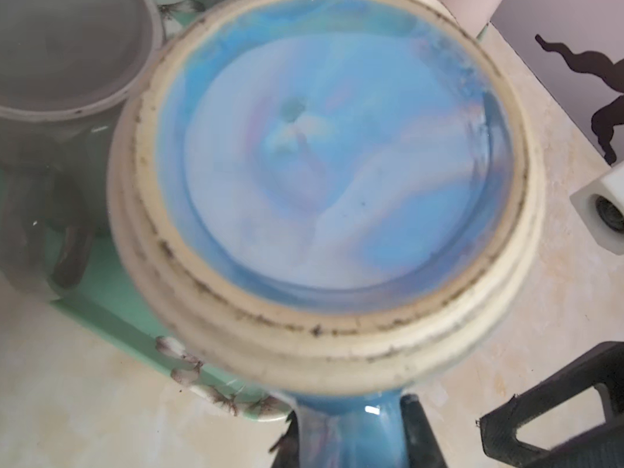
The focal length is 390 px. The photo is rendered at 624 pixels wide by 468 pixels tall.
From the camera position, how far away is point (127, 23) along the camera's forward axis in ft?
0.495

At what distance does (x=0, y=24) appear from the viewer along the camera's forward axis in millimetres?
138

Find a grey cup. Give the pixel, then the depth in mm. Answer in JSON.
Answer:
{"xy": [26, 54], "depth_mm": 138}

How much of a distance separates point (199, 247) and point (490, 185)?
0.047m

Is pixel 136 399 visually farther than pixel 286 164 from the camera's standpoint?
Yes

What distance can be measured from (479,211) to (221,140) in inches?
1.78

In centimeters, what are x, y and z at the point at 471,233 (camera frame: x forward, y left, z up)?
(5.9, -2.5, 0.0)

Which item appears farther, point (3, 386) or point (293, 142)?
point (3, 386)

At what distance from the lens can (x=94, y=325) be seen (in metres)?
0.208

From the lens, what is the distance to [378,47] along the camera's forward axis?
71mm

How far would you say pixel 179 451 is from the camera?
0.222 meters

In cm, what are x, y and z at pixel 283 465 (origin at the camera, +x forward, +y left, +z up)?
(7.0, 0.4, -3.6)

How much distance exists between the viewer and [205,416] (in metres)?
0.230

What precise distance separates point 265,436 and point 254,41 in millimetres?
216

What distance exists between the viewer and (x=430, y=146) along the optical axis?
65mm

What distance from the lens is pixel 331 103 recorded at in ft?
0.226

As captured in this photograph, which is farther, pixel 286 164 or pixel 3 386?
pixel 3 386
